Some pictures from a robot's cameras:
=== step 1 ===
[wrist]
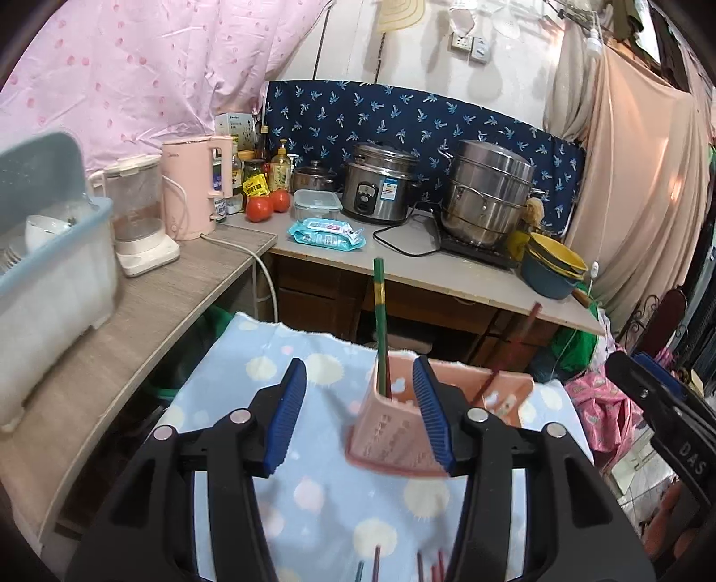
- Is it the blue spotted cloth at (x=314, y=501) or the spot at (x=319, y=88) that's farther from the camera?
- the spot at (x=319, y=88)
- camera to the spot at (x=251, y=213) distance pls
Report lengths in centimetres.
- Depth: 76.3 centimetres.
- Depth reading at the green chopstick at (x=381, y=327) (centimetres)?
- Close to 23.7 centimetres.
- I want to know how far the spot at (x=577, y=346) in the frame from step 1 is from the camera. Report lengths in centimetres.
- Close to 77.1 centimetres.
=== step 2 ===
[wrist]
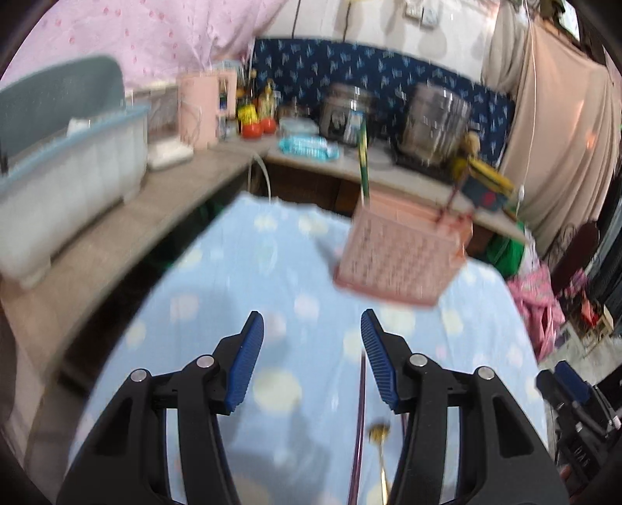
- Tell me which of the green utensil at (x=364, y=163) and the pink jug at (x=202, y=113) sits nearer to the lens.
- The nearer one is the green utensil.
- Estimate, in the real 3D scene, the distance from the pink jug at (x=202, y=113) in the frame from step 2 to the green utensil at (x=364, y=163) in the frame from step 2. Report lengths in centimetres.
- approx 55.8 centimetres
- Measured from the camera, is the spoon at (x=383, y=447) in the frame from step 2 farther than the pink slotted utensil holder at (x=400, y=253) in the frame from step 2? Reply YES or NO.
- NO.
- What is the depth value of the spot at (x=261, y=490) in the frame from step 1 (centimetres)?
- That's 22.8 centimetres.
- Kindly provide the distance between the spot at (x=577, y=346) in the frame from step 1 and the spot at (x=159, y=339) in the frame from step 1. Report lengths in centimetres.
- It comes to 120.3 centimetres.
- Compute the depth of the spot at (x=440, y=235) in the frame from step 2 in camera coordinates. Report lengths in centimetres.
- Depth: 27.1 centimetres.
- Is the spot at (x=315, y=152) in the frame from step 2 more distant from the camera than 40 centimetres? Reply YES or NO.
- YES.
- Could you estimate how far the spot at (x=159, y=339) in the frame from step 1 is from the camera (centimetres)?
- The spot at (x=159, y=339) in the frame from step 1 sits about 31.9 centimetres away.
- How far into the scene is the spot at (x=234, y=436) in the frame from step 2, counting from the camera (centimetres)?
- Maybe 17.6 centimetres.
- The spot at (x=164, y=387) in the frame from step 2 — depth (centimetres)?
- It's about 6.2 centimetres away.
